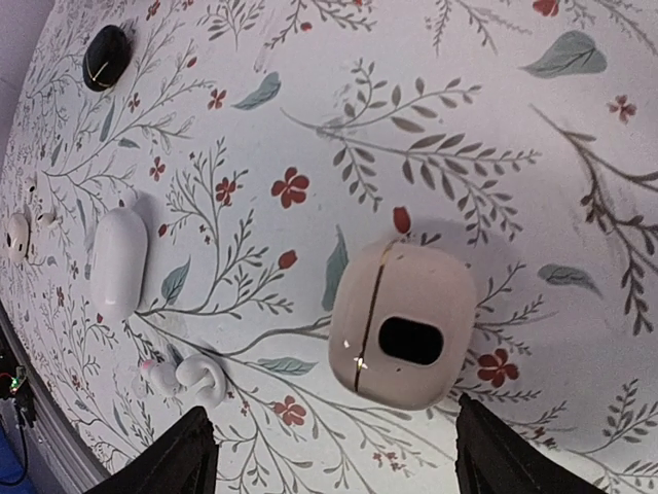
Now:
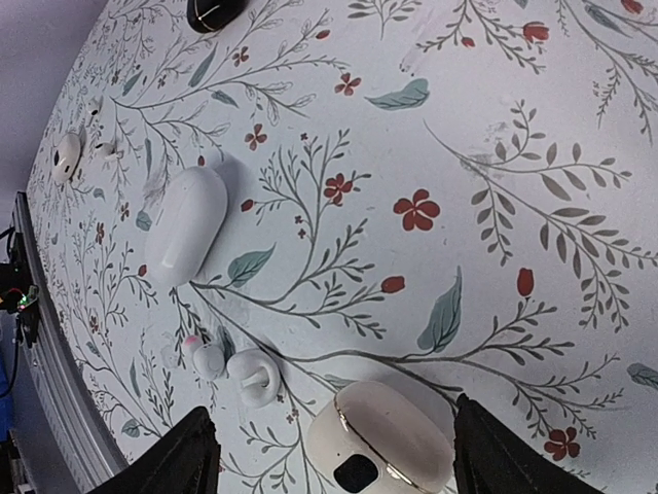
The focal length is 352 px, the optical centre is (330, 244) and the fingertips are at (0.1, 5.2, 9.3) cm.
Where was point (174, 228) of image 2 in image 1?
[107, 268]
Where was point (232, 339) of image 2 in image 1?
[180, 352]
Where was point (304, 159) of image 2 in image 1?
[196, 174]
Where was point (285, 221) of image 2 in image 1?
[193, 234]
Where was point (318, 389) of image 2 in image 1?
[256, 376]
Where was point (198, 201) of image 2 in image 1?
[120, 237]
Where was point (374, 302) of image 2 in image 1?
[277, 280]
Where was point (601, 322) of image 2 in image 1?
[492, 235]
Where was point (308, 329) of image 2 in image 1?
[233, 323]
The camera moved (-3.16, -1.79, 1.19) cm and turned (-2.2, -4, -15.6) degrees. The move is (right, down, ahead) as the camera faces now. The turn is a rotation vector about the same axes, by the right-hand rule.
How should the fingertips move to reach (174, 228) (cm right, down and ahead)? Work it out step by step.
Same point in image 1: (107, 268)
Lens distortion: too large to triangulate
Estimated depth ~ 16.1 cm
Right of the camera ~ -7.7 cm
Down from the camera ~ -0.8 cm
Offset = (right, down, depth) - fingertips = (-7.7, -0.8, 16.1) - (0.1, 5.2, 9.3) = (-7.8, -6.0, 6.8) cm
Is that point where the fingertips would close? no
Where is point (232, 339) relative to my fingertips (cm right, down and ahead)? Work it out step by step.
Same point in image 1: (180, 352)
Lens distortion: significant, but it mostly cancels in the depth
Without the rotation = (180, 352) rotated by (2.2, 4, 15.6) degrees = (189, 295)
Shift in y = 295 - 339 = -44 px
Pixels from centre = 295 - 244 = 51 px
Depth = (focal length * move down - pixels from centre * move ahead) / shift = (352 * (-1.79) - 51 * 1.19) / (-44) = (-630.08 - 60.69) / (-44) = -690.77 / (-44) = 15.7 cm
Right of the camera ~ -4.6 cm
Down from the camera ~ 4.4 cm
Offset = (right, down, depth) - fingertips = (-4.6, 4.4, 15.7) - (0.1, 5.2, 9.3) = (-4.7, -0.8, 6.4) cm
Is that point where the fingertips would close? no
